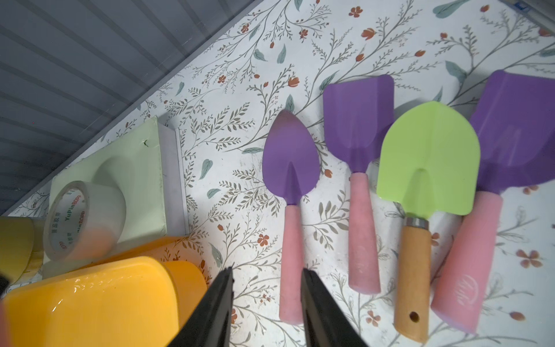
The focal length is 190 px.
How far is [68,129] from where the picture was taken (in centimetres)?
44.4

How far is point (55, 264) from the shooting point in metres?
0.315

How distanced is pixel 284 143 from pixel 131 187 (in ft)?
0.773

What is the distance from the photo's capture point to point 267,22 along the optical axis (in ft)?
1.053

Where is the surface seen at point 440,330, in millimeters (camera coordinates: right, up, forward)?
(146, -127, 165)

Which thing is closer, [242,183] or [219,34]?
[242,183]

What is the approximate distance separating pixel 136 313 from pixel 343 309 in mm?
279

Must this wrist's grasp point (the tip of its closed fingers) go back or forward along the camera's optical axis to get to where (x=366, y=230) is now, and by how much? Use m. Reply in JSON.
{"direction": "forward", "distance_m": 0.083}

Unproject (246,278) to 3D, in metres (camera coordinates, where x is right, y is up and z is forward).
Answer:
(-0.028, -0.121, 0.235)

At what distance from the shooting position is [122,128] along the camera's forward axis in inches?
16.01

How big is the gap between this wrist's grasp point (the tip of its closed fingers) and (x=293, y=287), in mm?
107

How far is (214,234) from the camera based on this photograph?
0.869 feet

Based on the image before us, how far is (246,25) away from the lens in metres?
0.338

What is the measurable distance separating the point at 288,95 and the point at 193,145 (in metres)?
0.168

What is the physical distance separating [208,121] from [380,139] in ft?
0.817

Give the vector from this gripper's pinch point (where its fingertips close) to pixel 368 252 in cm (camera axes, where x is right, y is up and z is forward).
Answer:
(8.7, -1.7, 7.6)

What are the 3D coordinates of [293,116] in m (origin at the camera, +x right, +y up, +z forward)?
(0.031, 0.064, 0.248)

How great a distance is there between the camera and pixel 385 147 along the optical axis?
0.198 meters

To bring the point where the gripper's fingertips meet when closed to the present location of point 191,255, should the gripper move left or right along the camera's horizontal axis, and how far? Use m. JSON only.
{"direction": "left", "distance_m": 0.108}

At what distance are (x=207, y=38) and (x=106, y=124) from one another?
312mm

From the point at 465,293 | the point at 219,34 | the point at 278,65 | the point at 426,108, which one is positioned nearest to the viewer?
the point at 465,293

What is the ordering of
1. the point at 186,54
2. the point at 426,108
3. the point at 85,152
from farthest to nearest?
the point at 85,152
the point at 186,54
the point at 426,108

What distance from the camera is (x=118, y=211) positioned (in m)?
0.272

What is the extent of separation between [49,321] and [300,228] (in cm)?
45.5

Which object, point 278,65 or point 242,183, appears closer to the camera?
point 242,183

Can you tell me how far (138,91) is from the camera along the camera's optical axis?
433 mm

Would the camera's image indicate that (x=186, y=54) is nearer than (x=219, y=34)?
No
